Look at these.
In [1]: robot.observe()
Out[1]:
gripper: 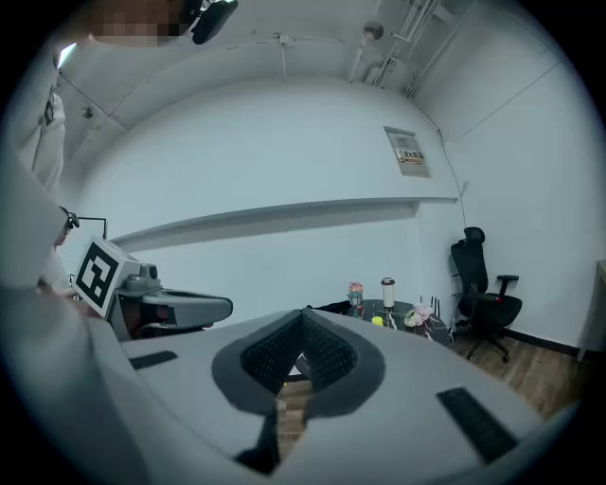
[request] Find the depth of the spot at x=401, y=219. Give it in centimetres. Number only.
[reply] 114.4
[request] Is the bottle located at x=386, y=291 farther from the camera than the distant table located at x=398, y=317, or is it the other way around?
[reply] bottle
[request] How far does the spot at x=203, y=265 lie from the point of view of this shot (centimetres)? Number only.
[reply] 101.6
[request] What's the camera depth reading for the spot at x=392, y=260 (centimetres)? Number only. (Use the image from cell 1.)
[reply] 111.0
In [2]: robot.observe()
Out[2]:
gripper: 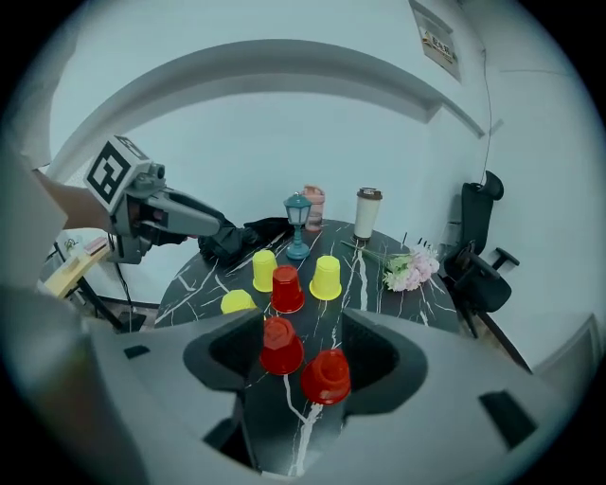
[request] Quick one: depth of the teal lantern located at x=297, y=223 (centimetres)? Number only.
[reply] 38.2
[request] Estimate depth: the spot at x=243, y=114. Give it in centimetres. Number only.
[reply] 46.7
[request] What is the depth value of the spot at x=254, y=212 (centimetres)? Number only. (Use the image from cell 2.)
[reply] 69.3
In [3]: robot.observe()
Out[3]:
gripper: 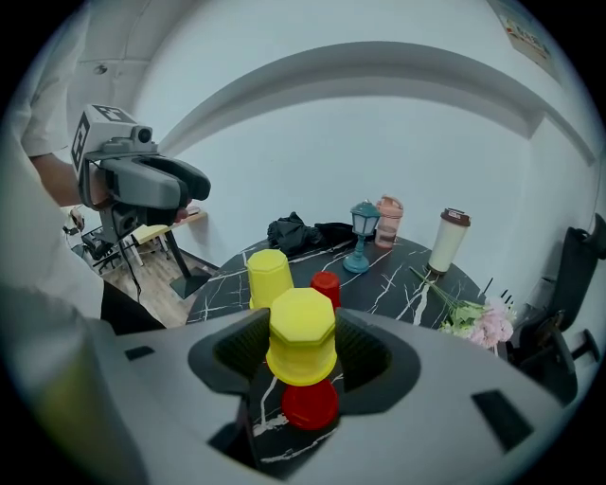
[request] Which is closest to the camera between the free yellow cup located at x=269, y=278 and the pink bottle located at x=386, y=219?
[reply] free yellow cup
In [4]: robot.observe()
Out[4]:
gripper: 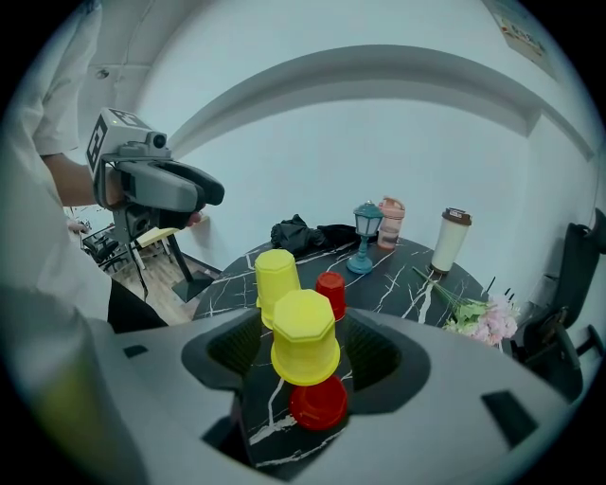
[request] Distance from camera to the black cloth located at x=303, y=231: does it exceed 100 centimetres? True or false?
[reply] False.
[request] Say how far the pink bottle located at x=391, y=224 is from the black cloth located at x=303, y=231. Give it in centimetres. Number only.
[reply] 31.2
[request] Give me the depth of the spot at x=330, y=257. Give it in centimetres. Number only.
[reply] 46.1
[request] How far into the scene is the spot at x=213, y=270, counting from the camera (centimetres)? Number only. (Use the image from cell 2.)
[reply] 37.6
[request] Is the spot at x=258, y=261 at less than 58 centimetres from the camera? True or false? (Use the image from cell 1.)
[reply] False.
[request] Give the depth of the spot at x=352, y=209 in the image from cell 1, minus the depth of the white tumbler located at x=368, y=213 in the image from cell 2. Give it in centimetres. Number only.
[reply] 65.1
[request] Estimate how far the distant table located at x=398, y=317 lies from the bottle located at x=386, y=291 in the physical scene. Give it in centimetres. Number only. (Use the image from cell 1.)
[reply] 18.3
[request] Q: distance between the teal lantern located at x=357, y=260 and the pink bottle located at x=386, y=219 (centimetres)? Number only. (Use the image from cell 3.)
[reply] 20.1
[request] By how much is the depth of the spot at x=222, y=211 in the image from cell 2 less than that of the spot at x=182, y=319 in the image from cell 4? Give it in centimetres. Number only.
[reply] 32.1
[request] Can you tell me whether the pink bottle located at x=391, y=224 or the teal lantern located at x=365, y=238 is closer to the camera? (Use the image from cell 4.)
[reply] teal lantern
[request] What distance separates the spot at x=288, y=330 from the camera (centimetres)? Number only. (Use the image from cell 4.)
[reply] 8.6
